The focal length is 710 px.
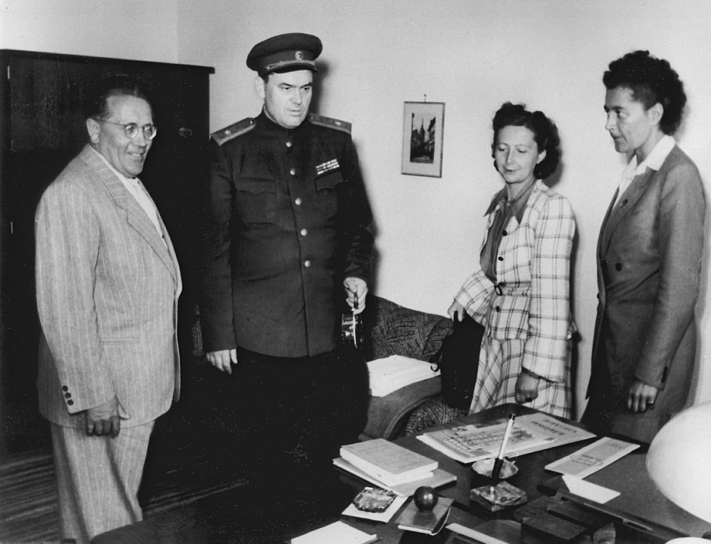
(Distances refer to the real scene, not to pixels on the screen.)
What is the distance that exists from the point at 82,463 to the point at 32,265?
5.06 feet

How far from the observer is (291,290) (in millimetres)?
2801

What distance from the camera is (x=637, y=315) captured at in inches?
91.4

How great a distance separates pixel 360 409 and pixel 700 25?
194 centimetres

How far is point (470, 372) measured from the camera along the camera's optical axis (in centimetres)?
281

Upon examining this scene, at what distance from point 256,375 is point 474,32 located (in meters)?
1.76

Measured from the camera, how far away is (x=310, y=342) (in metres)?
2.86

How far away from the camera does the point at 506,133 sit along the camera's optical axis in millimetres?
2660

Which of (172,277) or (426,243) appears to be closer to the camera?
(172,277)

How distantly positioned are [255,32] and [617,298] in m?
2.60

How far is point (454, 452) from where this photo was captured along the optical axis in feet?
6.16

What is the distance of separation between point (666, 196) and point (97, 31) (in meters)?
3.33

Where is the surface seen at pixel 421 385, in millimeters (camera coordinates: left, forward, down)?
(-286, 3109, 495)

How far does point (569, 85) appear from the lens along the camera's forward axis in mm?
2830

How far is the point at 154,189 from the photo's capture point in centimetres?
408

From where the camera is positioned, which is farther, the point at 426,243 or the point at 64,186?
the point at 426,243

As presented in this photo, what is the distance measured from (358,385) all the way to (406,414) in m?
0.24

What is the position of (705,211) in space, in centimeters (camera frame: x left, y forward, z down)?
(-110, 224, -19)

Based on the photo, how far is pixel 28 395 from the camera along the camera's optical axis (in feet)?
12.0

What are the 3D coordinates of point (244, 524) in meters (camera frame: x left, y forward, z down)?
(0.24, 1.53, 0.54)

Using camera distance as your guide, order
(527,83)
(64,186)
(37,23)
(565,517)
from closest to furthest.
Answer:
(565,517)
(64,186)
(527,83)
(37,23)

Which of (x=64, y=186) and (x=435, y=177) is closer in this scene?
(x=64, y=186)

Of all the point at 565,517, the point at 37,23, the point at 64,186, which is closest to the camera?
the point at 565,517
